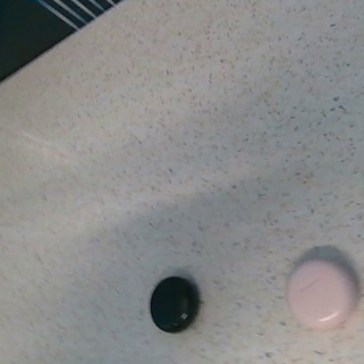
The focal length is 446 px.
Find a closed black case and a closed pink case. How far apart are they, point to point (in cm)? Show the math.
Closed black case: at (175, 304), depth ≈ 37.9 cm
Closed pink case: at (324, 290), depth ≈ 30.1 cm
Offset in the image plane ≈ 10.4 cm
Depth offset = 37.9 - 30.1 = 7.8 cm
Straight-line distance = √(offset in the image plane² + depth offset²) = √(10.4² + 7.8²) = 13.0 cm
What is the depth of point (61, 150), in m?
0.582
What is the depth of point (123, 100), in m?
0.525
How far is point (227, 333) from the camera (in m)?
0.361
